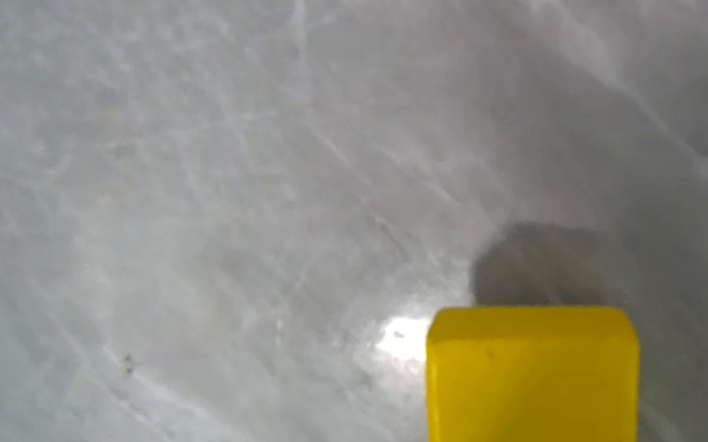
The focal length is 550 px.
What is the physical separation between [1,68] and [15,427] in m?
0.072

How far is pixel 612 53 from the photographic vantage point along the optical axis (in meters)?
0.077

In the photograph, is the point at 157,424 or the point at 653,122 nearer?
the point at 653,122

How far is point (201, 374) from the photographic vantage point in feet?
0.396

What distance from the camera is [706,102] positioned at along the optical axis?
0.072 m

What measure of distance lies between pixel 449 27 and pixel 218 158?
1.85 inches

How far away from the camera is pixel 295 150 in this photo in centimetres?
10.2

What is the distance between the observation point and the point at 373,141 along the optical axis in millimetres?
96

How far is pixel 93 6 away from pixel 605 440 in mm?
108

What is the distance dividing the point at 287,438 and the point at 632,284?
0.073m

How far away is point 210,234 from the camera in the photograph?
113 millimetres

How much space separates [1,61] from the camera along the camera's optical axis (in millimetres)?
123

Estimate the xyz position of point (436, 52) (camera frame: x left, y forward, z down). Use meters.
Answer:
(-0.014, 0.088, -0.025)

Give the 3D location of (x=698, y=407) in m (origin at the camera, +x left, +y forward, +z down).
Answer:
(-0.057, 0.080, 0.029)

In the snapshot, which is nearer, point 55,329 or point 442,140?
point 442,140

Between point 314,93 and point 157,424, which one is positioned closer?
point 314,93

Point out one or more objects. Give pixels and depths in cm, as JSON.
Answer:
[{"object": "yellow block", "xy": [531, 429], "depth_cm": 7.4}]

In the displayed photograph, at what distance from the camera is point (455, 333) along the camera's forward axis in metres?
0.077
